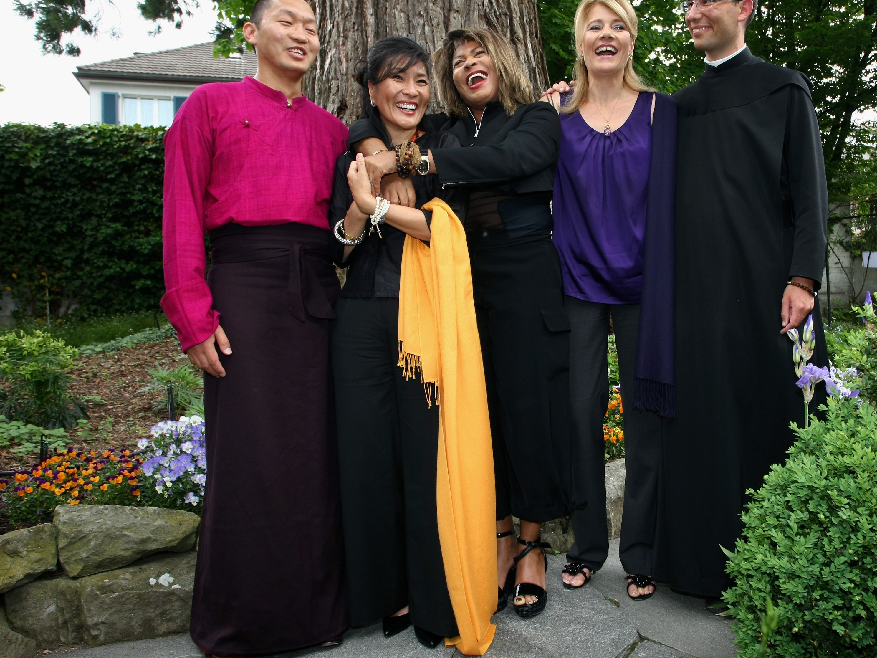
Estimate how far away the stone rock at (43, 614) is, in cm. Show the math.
Edge pixels: (5, 609), (80, 609)
Physical size ≈ 27.7 cm
Size in pixels = 80 - 5 = 75 px
Focal length ≈ 690 px
Distance from the camera = focal length · physical size / size in pixels = 690 · 27.7 / 75 = 254.8 cm
